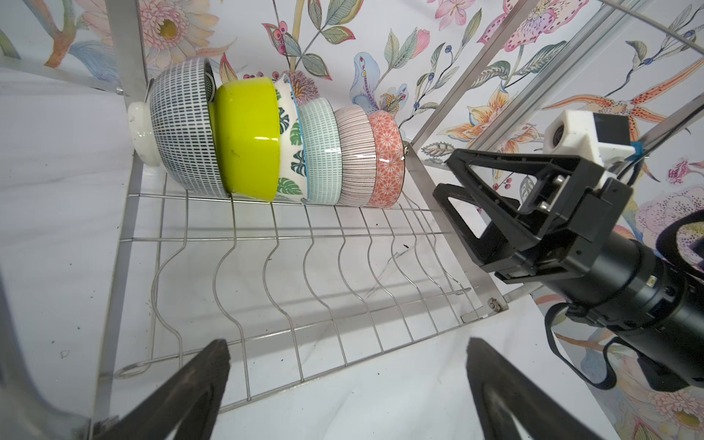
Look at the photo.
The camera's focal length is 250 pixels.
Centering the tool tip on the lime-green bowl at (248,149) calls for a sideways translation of 0.079 m left.
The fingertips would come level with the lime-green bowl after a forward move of 0.140 m.
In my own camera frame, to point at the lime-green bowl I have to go up.
